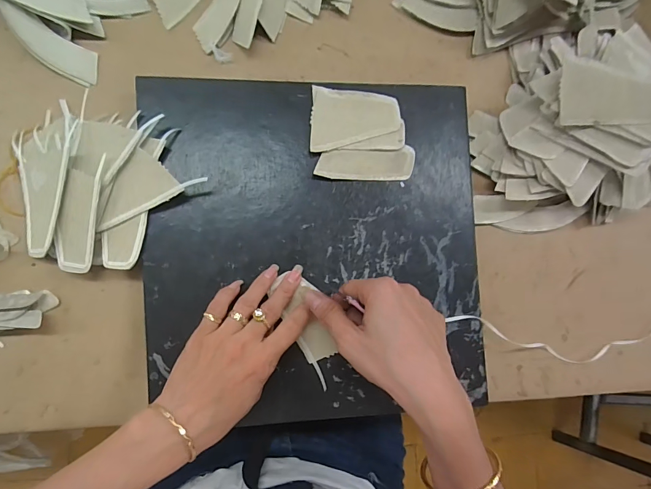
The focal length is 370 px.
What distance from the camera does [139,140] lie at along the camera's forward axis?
0.301 meters

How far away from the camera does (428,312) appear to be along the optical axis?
27.9 centimetres

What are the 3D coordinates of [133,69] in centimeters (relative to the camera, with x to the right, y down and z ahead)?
(-18.0, -16.2, 33.9)

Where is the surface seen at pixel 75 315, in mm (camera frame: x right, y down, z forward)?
(-222, 63, 303)

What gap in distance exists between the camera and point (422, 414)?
233mm

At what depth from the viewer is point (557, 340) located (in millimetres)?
395

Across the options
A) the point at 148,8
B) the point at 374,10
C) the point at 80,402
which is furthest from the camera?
the point at 374,10

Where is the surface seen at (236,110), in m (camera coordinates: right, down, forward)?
(-0.081, -0.119, 0.330)

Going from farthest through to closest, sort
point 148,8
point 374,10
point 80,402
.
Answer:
1. point 374,10
2. point 148,8
3. point 80,402

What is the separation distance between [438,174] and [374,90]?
0.325ft

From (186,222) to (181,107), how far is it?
101 millimetres

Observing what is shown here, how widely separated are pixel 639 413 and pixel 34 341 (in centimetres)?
166.9

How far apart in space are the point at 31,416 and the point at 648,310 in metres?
0.614

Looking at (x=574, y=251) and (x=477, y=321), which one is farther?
(x=574, y=251)

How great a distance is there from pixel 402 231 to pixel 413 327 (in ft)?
0.388

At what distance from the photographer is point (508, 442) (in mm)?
1198

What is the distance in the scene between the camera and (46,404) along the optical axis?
0.290m

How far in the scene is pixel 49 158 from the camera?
297 millimetres

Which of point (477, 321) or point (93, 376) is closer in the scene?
point (93, 376)

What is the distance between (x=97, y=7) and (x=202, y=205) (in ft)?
0.668

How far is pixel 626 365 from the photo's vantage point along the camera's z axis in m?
0.406

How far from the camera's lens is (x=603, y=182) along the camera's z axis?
394 millimetres
